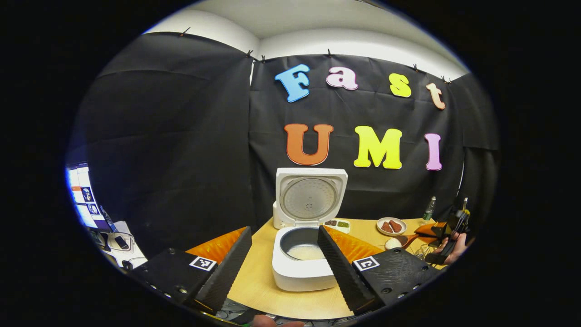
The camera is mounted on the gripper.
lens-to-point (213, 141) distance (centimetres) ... 70.8
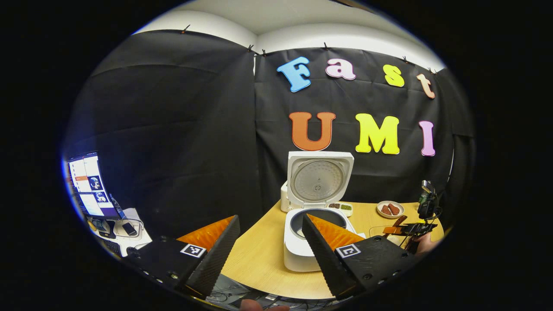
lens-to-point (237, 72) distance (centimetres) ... 75.0
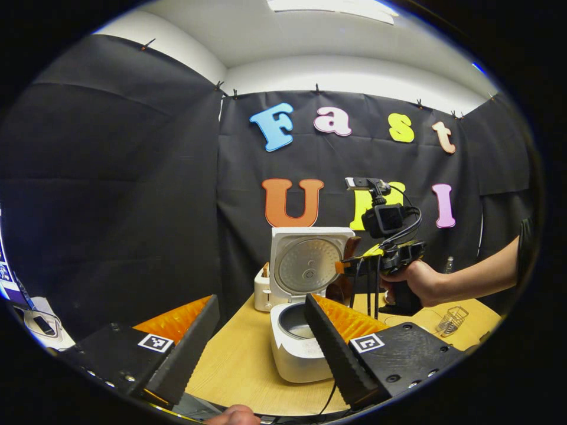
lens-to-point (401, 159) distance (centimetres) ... 86.7
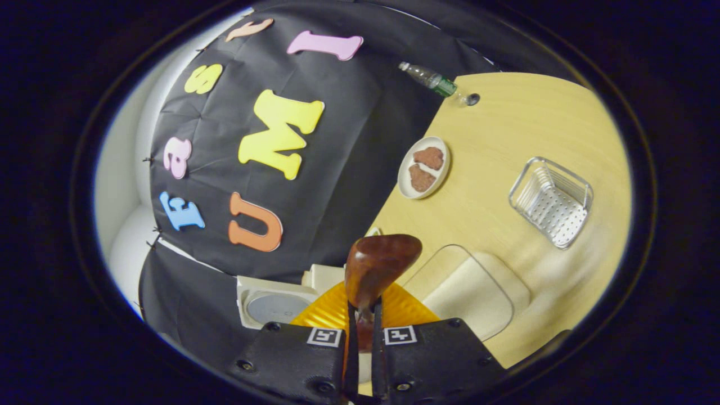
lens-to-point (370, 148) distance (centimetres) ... 65.9
